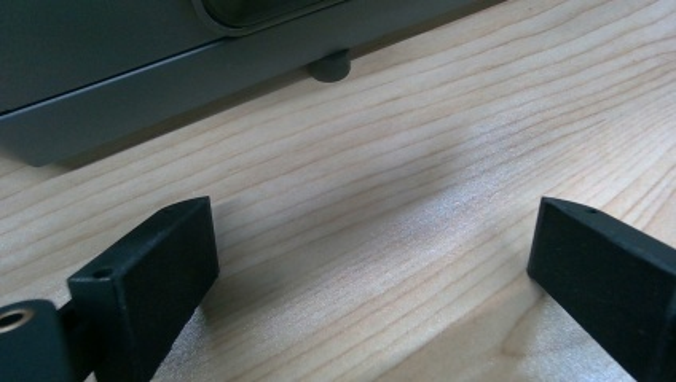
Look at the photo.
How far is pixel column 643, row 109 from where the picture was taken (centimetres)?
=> Roughly 16.4 cm.
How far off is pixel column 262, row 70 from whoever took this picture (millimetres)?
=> Looks like 145 mm.
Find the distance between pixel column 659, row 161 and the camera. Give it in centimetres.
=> 14.9 cm or so.
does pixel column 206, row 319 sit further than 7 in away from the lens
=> No.
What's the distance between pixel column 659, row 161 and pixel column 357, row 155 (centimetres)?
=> I get 13.1 cm.
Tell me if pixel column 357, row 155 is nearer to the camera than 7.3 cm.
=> No.
